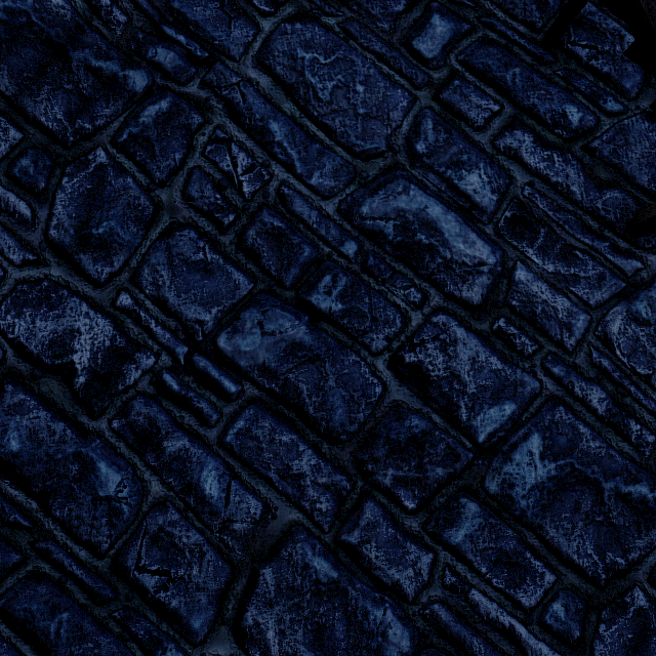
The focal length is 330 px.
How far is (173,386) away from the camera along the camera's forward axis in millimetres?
2230

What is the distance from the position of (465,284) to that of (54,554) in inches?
129

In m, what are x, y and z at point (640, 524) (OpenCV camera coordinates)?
(2.03, 1.28, 2.13)

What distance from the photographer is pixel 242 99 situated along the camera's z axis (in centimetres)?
239

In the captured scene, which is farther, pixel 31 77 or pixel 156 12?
pixel 156 12

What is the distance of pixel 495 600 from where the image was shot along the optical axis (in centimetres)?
211

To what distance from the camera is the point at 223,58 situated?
2416mm

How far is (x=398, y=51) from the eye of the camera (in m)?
2.41

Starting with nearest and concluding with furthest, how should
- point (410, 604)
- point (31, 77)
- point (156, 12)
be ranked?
point (410, 604)
point (31, 77)
point (156, 12)

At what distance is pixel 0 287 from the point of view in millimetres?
2295

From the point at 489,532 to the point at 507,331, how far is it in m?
1.32

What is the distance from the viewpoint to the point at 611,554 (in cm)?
212

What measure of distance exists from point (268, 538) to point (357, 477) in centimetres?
70

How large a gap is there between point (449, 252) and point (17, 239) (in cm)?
304

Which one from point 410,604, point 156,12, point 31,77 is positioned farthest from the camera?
point 156,12

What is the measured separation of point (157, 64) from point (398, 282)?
2390mm

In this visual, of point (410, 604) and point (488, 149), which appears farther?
point (488, 149)

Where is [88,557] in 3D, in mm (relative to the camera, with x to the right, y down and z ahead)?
(-1566, 1499, 2146)

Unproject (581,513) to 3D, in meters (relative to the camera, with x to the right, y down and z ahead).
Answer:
(1.66, 1.21, 2.14)

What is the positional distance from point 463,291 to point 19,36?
3383 mm

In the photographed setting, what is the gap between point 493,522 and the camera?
214 centimetres

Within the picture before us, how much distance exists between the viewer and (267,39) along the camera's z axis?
242 centimetres
